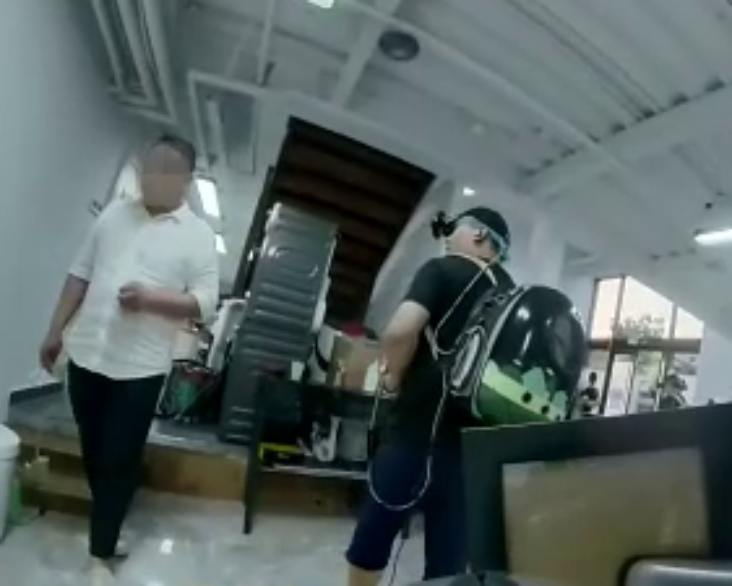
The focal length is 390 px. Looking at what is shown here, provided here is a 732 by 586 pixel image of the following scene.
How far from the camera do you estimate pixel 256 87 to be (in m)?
2.60

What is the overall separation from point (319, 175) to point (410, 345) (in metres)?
2.72

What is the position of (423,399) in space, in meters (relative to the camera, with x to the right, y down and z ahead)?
(0.155, 0.299, 1.075)

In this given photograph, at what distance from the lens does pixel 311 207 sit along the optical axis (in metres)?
3.68

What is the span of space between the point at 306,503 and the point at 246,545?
0.65 m

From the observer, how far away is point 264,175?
420.3 cm

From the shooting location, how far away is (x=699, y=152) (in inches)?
78.79

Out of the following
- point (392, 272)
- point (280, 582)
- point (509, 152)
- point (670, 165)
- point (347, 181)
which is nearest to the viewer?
point (280, 582)

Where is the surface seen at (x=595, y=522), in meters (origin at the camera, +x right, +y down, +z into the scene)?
(0.081, 0.082, 0.109)

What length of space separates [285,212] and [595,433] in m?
2.90

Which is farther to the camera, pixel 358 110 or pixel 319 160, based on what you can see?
pixel 319 160

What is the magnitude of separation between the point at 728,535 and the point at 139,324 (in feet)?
5.41

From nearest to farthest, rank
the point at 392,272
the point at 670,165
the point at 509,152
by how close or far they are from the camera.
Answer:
the point at 670,165 < the point at 509,152 < the point at 392,272

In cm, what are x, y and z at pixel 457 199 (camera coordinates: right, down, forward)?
(72.4, -79.3, 324.9)

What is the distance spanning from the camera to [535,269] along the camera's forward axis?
316.7 centimetres

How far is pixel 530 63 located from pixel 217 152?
2766mm

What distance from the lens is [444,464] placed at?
104.6 centimetres

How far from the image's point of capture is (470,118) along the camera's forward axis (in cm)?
270.6

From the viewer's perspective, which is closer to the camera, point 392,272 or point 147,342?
point 147,342

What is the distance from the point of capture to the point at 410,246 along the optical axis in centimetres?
377.8

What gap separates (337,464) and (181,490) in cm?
98.0

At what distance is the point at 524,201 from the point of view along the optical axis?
3119 mm

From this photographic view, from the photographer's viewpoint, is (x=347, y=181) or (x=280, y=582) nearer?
(x=280, y=582)
